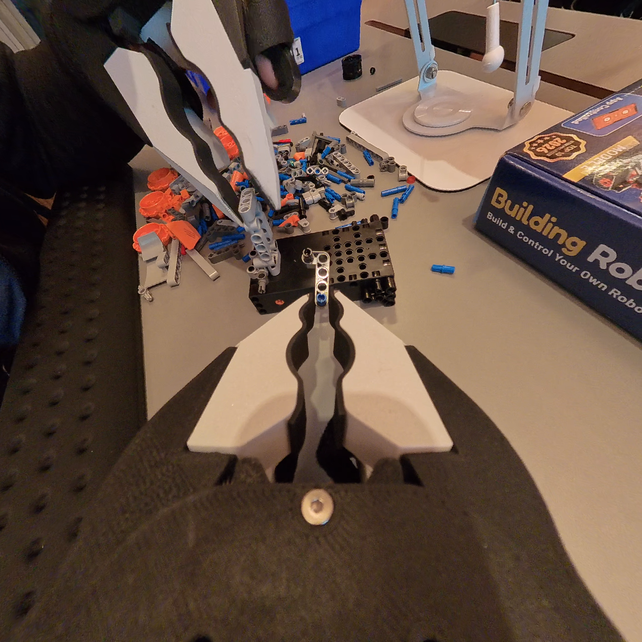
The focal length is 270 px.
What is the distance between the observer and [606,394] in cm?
14.5

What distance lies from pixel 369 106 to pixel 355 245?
27.9 centimetres

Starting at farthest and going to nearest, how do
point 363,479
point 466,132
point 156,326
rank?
point 466,132 > point 156,326 > point 363,479

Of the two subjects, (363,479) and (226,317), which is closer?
(363,479)

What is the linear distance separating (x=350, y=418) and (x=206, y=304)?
199mm

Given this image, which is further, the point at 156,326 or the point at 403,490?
the point at 156,326

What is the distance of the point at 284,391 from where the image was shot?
0.077 metres

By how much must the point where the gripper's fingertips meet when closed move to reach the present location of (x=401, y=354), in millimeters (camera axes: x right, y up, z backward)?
(27, -26, 61)

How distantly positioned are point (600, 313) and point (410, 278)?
115 mm

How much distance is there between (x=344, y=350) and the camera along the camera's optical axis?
0.102 metres

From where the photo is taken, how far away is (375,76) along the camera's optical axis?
405mm

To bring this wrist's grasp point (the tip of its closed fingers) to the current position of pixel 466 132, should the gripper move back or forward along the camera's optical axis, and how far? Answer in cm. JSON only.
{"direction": "forward", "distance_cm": 13.1}

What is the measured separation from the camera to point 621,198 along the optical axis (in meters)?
0.136

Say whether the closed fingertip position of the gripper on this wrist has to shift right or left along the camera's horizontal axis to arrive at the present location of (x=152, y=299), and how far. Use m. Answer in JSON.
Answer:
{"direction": "left", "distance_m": 0.156}

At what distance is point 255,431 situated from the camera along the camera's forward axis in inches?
2.61

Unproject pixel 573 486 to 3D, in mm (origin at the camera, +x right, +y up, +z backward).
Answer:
(121, -79, -128)

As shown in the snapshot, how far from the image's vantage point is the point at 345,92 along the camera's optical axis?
1.300 ft

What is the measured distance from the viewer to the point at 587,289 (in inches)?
6.41

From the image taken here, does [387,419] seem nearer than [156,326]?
Yes

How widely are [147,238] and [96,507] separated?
277mm

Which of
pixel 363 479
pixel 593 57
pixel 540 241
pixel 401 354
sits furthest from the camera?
pixel 593 57

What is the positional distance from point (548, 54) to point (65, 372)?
622 mm

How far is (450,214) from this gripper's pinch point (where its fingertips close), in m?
0.158

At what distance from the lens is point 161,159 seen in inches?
15.51

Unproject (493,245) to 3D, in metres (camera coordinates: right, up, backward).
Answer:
(0.133, 0.058, -0.208)

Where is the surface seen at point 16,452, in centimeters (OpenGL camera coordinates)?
(-19.3, -8.3, -17.1)

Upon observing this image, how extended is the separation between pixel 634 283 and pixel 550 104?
0.268m
